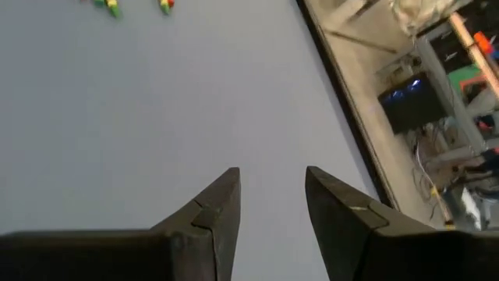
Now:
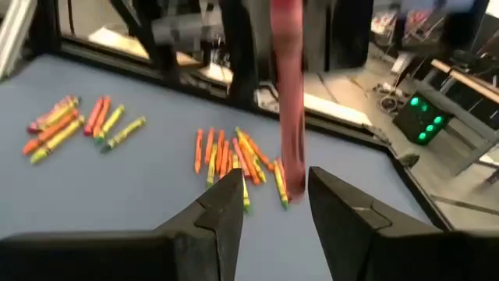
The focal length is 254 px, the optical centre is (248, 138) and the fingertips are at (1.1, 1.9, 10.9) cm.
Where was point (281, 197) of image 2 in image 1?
[161, 2]
